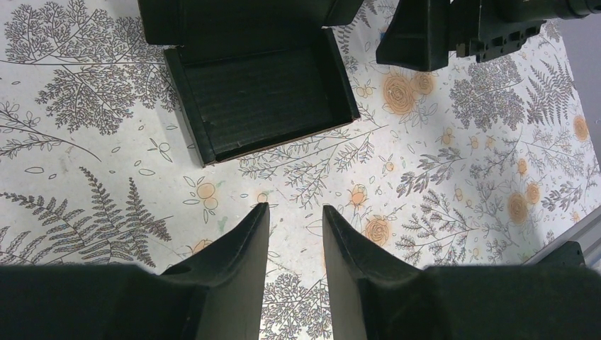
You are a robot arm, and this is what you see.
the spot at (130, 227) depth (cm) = 19.7
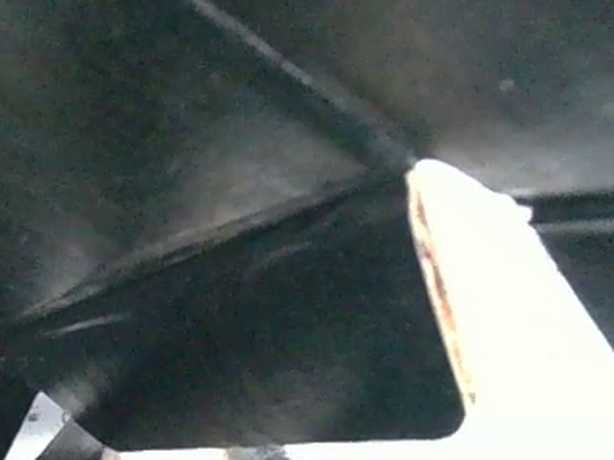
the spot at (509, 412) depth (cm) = 20.2
